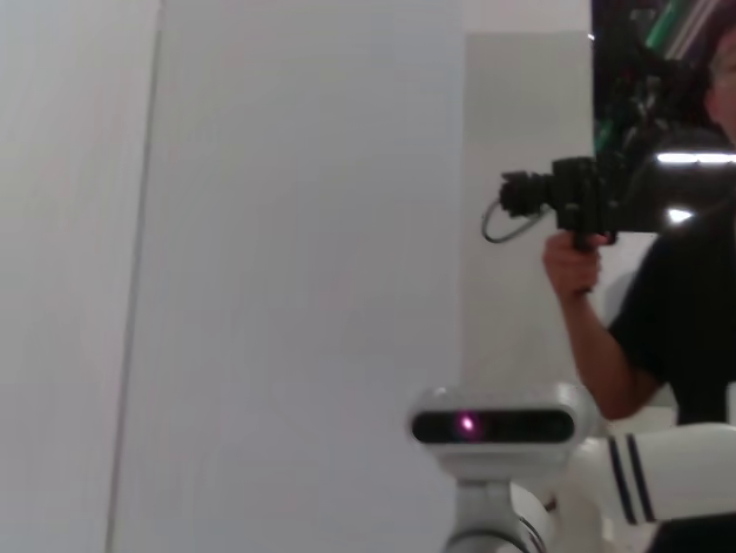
| farther item, point (241,9) vs point (73,310) | point (241,9) |
| farther item, point (336,172) vs point (72,338) | point (336,172) |
| lens-to-point (210,436) distance | 788 mm |
| point (102,247) camera depth | 760 mm |
| point (155,445) camera range | 788 mm |
| point (102,247) ↔ point (210,436) distance | 235 mm |
| point (155,445) ↔ point (336,172) distance | 370 mm |
